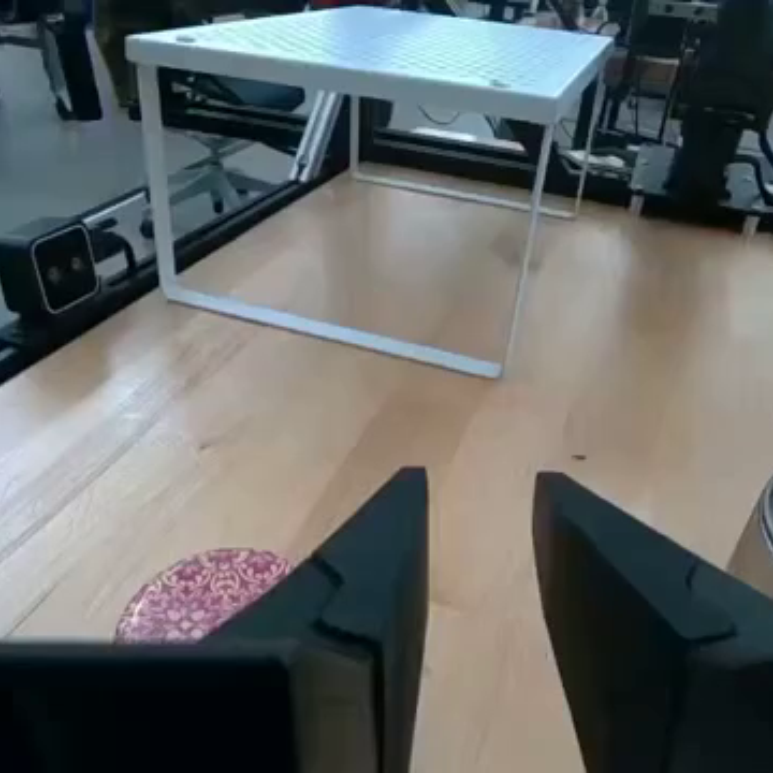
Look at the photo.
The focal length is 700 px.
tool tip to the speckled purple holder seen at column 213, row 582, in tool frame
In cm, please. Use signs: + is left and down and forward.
7.3, 7.4, 7.9

